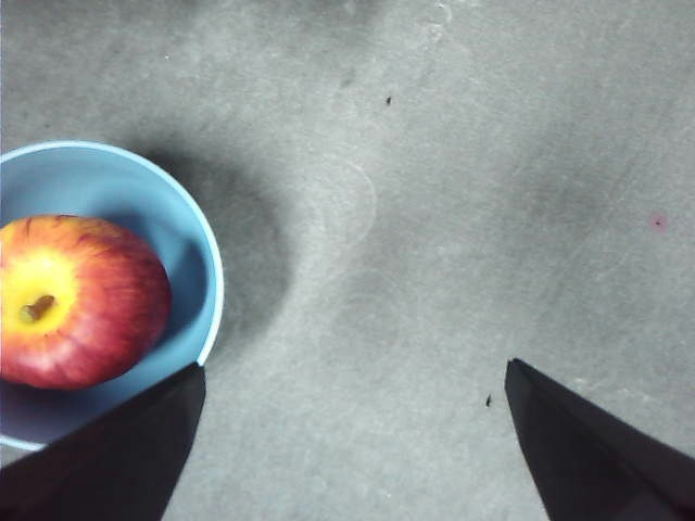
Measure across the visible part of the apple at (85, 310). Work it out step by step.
Real span ≈ 6.5 cm
Edges: (85, 217), (85, 386)
Span in the image = 386 − 217 = 169 px
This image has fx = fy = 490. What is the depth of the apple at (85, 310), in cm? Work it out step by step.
Depth = focal length × real span / span in the image = 490 × 6.5 / 169 = 18.8 cm
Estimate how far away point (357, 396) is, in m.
0.246
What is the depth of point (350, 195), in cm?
25.7
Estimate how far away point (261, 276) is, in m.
0.249
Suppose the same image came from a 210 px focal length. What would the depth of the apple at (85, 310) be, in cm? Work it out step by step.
Depth = focal length × real span / span in the image = 210 × 6.5 / 169 = 8.1 cm
